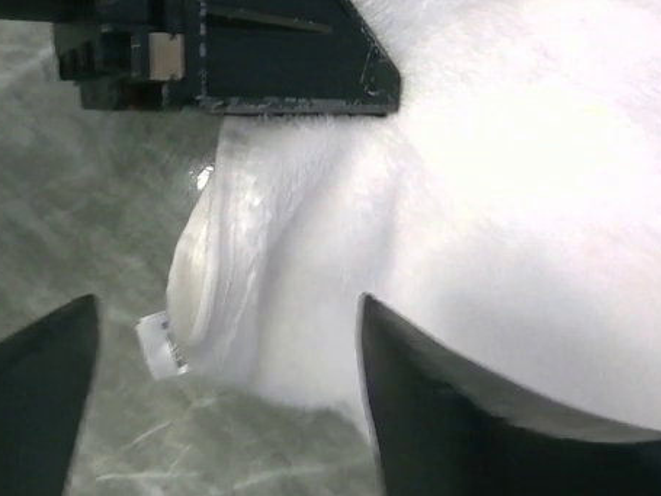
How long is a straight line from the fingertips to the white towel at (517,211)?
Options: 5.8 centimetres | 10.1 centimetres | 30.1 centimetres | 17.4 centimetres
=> 10.1 centimetres
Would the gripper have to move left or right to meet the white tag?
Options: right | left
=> left
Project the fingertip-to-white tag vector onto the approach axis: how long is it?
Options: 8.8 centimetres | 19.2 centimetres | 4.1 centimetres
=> 4.1 centimetres
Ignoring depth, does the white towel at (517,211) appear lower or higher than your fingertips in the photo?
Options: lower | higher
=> higher
